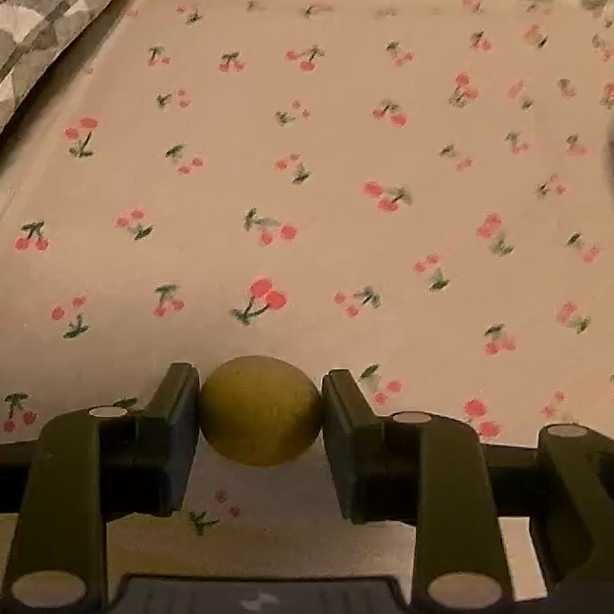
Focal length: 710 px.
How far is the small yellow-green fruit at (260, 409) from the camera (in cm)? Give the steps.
Real span ≈ 2.3 cm
Edge pixels: (260, 356), (260, 466)
Apparent span = 466 - 356 = 110 px
Distance from the camera = focal length * real span / apparent span = 710 * 2.3 / 110 = 14.8 cm
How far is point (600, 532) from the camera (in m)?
0.065
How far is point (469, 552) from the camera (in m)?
0.066
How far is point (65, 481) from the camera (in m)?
0.081
